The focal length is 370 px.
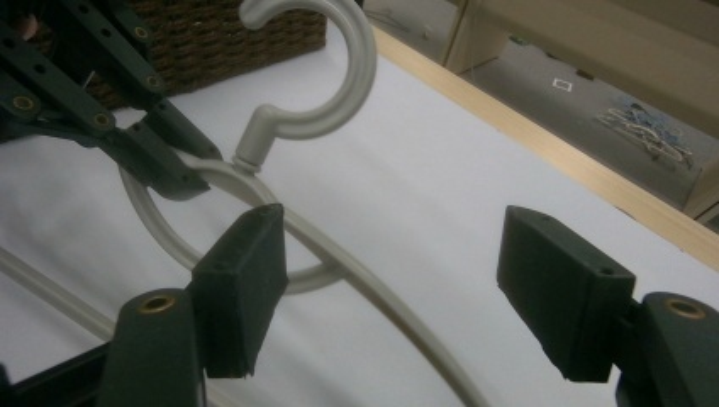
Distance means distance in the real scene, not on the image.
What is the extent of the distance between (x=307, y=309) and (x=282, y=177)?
11.9 cm

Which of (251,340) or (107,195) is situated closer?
(251,340)

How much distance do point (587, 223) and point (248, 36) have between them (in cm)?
37.2

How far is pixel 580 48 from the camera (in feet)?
4.479

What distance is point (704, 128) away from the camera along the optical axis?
122.8 centimetres

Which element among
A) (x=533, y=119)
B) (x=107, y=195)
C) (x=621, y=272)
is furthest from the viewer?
(x=533, y=119)

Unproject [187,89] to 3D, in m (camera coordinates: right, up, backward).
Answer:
(-0.166, 0.111, -0.355)

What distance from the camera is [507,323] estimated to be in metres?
0.251

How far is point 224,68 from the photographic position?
37.3 cm

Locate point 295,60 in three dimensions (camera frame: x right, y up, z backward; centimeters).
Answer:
(-7.4, 16.9, -43.4)

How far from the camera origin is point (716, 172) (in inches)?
56.51

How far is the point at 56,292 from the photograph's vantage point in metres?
0.215

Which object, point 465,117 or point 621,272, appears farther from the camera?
point 465,117

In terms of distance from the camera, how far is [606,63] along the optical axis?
133.2 cm

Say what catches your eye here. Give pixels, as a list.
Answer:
- hook [360,75]

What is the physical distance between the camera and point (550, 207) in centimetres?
33.6

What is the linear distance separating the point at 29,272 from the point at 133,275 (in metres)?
0.057

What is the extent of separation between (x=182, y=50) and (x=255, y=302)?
0.332 meters
